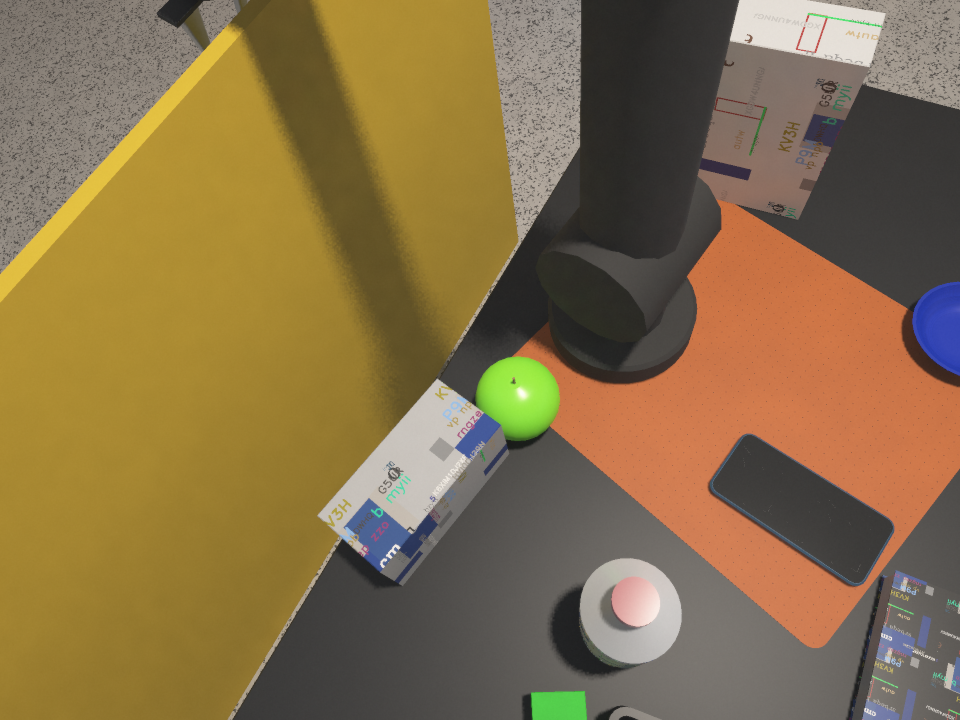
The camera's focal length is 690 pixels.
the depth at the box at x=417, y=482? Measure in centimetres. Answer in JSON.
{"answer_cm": 57.1}
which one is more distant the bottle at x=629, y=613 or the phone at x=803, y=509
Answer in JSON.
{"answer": "phone"}
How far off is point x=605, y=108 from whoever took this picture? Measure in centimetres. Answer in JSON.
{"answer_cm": 40.8}
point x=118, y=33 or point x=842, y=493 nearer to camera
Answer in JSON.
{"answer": "point x=842, y=493"}
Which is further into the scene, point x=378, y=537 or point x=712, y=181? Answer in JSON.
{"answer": "point x=712, y=181"}
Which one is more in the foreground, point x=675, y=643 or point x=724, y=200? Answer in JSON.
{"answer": "point x=675, y=643"}
